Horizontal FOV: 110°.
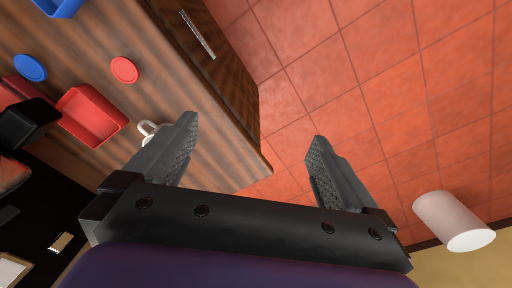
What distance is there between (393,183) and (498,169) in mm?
984

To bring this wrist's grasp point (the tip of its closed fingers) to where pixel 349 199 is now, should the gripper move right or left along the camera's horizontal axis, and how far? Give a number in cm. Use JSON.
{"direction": "right", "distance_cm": 4.8}

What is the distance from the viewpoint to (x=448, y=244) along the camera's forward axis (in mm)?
1718

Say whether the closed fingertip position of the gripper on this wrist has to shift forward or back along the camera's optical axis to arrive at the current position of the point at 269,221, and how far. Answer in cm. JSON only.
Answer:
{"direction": "back", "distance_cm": 9.3}

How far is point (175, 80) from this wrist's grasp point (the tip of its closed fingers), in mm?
394

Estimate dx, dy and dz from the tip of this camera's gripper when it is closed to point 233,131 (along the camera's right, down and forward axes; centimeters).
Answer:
(-6.5, -3.1, 37.8)

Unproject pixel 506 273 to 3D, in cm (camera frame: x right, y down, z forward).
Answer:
(266.7, 137.9, 193.9)

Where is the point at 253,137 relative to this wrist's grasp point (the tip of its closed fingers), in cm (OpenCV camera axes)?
(-0.8, -1.8, 49.8)

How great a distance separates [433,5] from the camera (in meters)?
1.120

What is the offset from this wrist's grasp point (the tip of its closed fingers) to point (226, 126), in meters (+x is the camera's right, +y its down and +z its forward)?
(-0.084, -0.045, 0.370)

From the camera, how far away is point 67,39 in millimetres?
409

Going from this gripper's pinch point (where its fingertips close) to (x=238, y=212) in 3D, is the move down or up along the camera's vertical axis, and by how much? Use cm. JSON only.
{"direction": "down", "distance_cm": 2.8}

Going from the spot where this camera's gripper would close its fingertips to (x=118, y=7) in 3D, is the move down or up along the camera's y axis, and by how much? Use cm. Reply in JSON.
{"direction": "up", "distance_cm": 27.8}

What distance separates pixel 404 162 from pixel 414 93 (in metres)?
0.706

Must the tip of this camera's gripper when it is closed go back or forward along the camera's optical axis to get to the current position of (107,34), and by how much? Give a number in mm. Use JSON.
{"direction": "forward", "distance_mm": 250}

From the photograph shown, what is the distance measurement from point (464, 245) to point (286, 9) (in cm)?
260.4

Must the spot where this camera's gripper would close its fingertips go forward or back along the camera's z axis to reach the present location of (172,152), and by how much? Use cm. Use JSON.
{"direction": "back", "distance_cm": 5.8}

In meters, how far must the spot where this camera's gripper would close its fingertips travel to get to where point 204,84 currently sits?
0.372

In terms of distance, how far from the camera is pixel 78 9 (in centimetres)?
37.6

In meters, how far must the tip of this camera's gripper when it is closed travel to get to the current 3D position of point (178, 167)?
0.065
